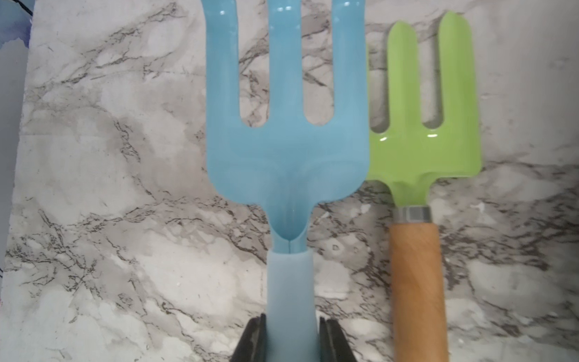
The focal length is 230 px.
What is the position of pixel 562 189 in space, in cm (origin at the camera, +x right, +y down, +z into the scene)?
(13.4, 0.4, 11.5)

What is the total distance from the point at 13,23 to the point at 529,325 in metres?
0.51

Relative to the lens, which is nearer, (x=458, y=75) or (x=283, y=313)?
(x=283, y=313)

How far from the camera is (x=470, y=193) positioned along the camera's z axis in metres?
0.12

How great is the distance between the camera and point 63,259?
19.0 centimetres

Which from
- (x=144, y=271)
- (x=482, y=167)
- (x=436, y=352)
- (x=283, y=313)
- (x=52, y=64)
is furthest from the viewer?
(x=52, y=64)

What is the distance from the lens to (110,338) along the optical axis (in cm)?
17.0

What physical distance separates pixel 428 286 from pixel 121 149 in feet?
0.73

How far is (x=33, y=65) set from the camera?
225 millimetres

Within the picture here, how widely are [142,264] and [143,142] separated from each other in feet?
0.28

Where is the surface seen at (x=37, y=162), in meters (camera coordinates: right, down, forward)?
(-0.225, -0.015, 0.210)

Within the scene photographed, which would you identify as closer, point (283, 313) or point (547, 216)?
point (283, 313)

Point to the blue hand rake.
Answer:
(287, 156)

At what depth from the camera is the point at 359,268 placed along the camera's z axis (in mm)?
133

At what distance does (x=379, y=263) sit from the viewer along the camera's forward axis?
131 millimetres

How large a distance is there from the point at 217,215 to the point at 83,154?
0.14 m

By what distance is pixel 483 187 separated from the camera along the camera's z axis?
12.4 cm

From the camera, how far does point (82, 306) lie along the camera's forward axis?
0.18m
